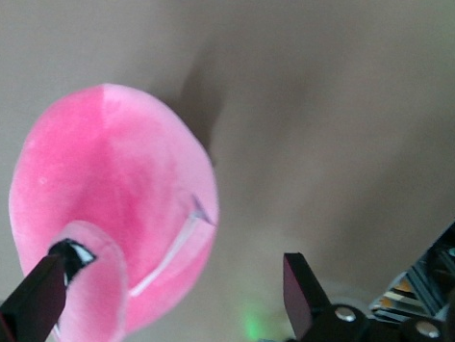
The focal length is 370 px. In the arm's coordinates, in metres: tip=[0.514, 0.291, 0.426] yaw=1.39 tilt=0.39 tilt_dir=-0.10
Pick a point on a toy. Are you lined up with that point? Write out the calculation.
Toy: pixel (114, 191)
Going straight down, the gripper lands at: (174, 203)
Offset right in the picture ~ -0.029 m
Offset up in the picture ~ 0.011 m
Picture right, in the arm's axes = (cos(yaw), sin(yaw)) = (cos(1.39), sin(1.39)) = (0.180, 0.984)
Picture up, in the arm's axes = (-sin(yaw), cos(yaw)) = (-0.984, 0.180)
Move = offset right * picture right + offset up * picture up = -0.029 * (0.180, 0.984) + 0.011 * (-0.984, 0.180) = (-0.016, -0.027) m
Target = tip + move = (0.514, 0.291) + (-0.016, -0.027) = (0.498, 0.264) m
Length of the move = sqrt((-0.016)**2 + (-0.027)**2) = 0.031 m
Lined up (within 0.02 m)? 0.031 >= 0.02, so no
